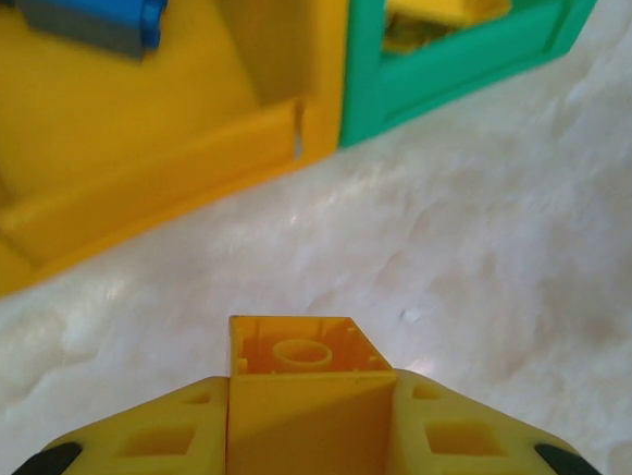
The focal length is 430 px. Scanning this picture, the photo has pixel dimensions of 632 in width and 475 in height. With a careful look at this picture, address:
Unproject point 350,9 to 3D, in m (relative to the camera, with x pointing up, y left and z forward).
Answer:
(0.061, -0.009, 0.116)

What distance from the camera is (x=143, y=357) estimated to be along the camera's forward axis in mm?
163

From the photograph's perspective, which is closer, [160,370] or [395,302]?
[160,370]

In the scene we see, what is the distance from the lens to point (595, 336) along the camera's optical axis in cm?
23.8

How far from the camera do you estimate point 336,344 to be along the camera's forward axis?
105mm

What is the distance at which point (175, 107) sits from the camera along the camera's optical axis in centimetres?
16.4

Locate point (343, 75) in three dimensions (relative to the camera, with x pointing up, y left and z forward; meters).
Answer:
(0.050, -0.008, 0.133)

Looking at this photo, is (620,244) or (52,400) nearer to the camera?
(52,400)

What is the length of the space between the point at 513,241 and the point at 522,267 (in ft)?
0.048

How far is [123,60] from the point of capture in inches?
6.22

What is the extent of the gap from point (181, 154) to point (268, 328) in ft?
0.191

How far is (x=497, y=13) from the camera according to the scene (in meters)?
0.185

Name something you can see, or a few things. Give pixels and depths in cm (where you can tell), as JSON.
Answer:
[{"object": "green bin", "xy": [450, 64], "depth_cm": 15.8}, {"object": "blue brick", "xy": [81, 4], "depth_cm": 12.6}, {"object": "yellow brick", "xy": [308, 355]}, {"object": "orange bin", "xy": [145, 190], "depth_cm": 12.5}]

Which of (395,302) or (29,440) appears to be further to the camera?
(395,302)

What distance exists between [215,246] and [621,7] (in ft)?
0.853

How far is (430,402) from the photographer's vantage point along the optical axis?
0.255ft

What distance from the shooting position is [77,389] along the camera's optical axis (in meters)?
0.156

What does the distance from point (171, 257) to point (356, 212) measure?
0.081 m
